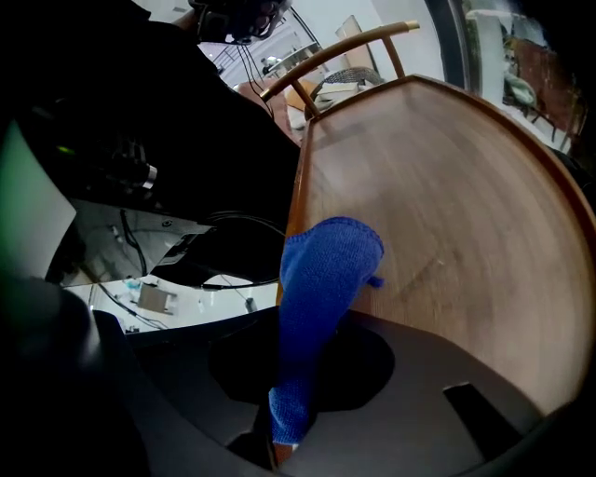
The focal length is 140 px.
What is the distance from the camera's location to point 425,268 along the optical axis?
0.084 m

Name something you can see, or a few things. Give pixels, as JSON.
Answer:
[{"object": "blue cloth", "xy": [322, 290]}]

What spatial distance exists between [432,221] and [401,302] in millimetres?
70

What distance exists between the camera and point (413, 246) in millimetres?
96

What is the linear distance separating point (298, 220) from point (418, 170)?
0.491 ft

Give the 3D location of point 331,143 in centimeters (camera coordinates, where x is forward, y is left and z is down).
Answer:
(21.8, -4.8, -16.2)

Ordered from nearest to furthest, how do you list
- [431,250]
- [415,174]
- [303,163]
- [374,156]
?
[431,250] → [415,174] → [374,156] → [303,163]

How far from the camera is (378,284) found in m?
0.102

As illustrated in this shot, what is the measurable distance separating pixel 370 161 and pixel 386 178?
38 millimetres

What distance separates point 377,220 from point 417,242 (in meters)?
0.041

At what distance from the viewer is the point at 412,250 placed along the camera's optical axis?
9.5 cm

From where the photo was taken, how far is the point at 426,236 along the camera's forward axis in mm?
91

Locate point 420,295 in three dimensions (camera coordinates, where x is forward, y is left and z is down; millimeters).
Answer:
(80, -84, 43)

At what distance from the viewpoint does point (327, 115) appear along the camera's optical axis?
10.99 inches

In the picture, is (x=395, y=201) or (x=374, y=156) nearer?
(x=395, y=201)

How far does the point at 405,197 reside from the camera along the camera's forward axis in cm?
11.3

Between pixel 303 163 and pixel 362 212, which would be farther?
pixel 303 163

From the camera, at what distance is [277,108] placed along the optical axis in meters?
0.534
